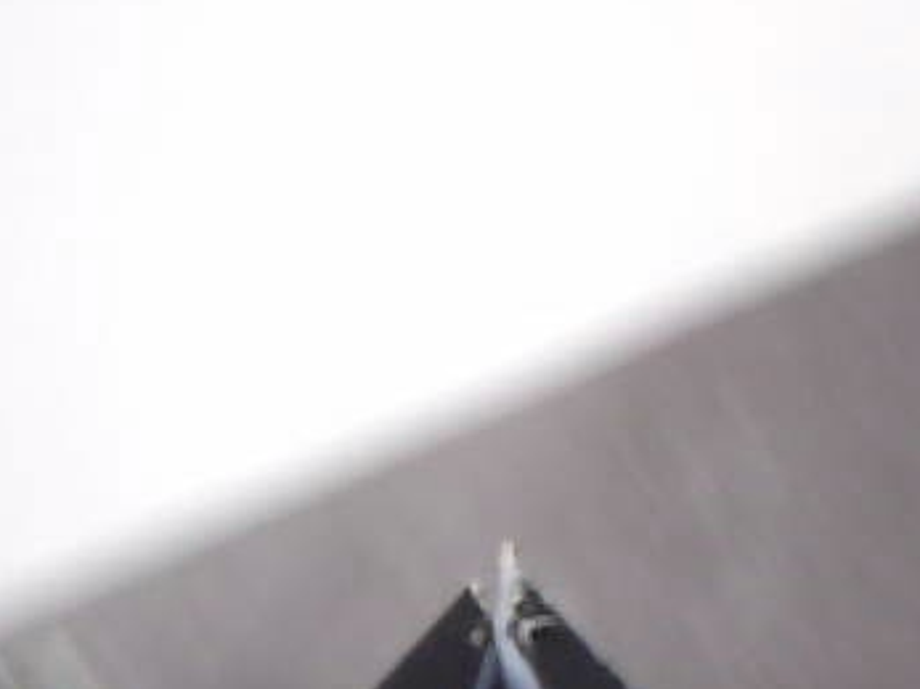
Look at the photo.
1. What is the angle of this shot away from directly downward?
Around 76 deg
